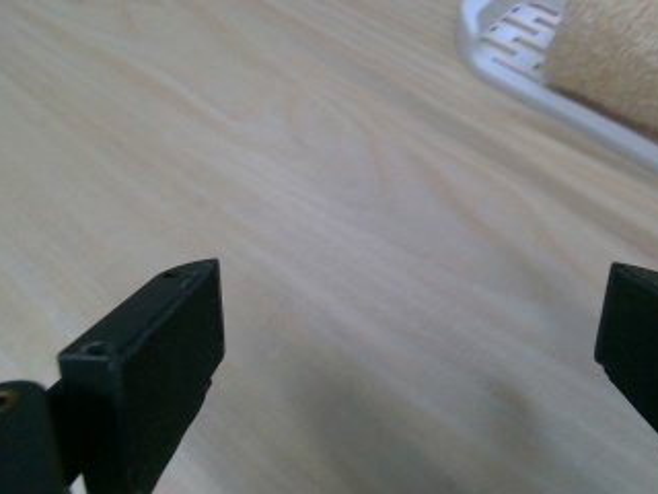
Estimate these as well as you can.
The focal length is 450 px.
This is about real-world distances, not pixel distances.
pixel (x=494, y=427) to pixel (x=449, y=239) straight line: 5.8 centimeters
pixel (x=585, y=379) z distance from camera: 11.9 centimeters
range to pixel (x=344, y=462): 11.5 centimeters
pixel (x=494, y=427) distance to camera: 11.6 centimeters
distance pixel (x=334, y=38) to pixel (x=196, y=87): 6.2 centimeters
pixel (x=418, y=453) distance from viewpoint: 11.4 centimeters
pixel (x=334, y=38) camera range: 19.4 centimeters
